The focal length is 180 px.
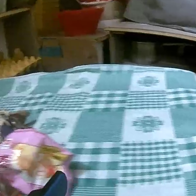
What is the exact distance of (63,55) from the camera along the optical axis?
2.575ft

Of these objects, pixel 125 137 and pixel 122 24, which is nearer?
pixel 125 137

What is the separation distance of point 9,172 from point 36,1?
78.9 centimetres

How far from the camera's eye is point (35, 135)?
0.563 feet

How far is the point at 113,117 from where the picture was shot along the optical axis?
0.29m

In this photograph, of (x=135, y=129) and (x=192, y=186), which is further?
(x=135, y=129)

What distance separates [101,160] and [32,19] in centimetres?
77.4

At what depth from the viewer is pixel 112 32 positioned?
0.76 meters

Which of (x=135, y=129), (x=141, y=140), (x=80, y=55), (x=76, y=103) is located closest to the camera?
(x=141, y=140)

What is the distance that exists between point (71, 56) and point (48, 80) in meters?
0.35

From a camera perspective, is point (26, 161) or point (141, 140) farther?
point (141, 140)

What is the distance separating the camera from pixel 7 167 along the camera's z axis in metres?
0.15

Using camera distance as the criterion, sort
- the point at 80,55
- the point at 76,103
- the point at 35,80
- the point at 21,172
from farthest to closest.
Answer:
1. the point at 80,55
2. the point at 35,80
3. the point at 76,103
4. the point at 21,172

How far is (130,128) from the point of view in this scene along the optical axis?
0.866 feet

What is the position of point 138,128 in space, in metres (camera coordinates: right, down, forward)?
(0.062, 0.046, 0.263)

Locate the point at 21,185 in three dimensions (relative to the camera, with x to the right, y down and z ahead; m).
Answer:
(-0.079, 0.080, 0.146)

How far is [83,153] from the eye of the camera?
0.23 metres

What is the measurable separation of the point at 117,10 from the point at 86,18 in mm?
260

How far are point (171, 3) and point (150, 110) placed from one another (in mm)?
613

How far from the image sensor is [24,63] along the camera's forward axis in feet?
2.62

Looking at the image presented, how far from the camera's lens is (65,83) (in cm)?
42.3

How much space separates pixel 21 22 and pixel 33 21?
8.1 cm

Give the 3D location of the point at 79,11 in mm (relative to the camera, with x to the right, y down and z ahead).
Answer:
(-102, -393, 733)
